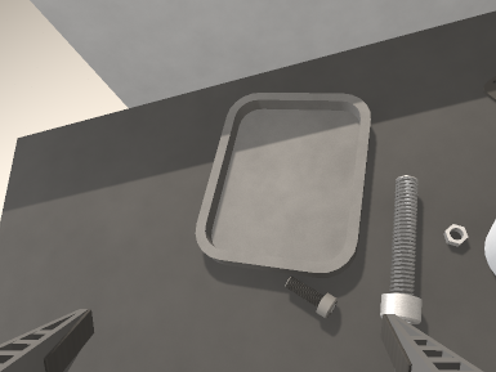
So is the tray at <287, 184> left of the fingers, or right of them? Use a full sentence.
Answer:
To bring the tool in line with the tray at <287, 184>, nudge it right.
Relative to my gripper, is the nut at <455, 229> on the left or the right? Use a full sentence.
Answer:
Relative to the gripper, the nut at <455, 229> is on the right.
Is the bolt at <403, 255> less than 9 centimeters from the gripper's fingertips? Yes or no?
Answer:
No
Robot, how far forward along the gripper's pointing direction is the tray at <287, 184> from your fingertips? Report lengths in centimeters. Round it. Use a full sentence.
Answer:
In the pointing direction, the distance still to close between the jaws and the tray at <287, 184> is 20 centimeters.
How much should the hand move in the plane perpendicular to the gripper's axis to point right at point <481, 326>? Report lengths in centimeters. Round it. Use a full sentence.
Answer:
For a straight-on approach to point <481, 326>, shift the end effector 14 centimeters to the right and 8 centimeters down.
Would a 20 centimeters advance of the TCP along its approach vector fall short of the bolt at <313, 296>? Yes or no?
Answer:
No
